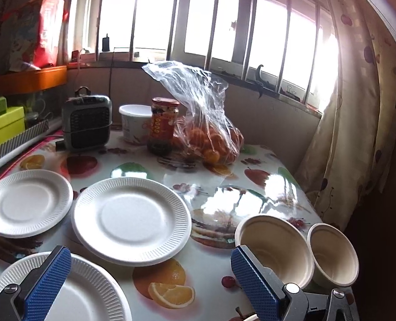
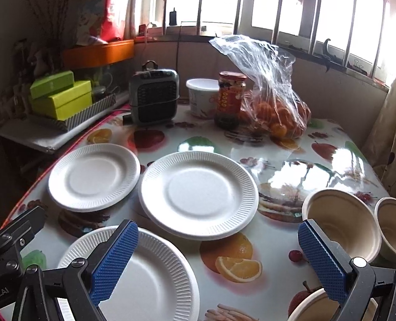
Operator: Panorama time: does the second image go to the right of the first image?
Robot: no
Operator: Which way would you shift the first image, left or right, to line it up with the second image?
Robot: right
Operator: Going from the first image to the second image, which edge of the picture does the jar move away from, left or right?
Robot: left
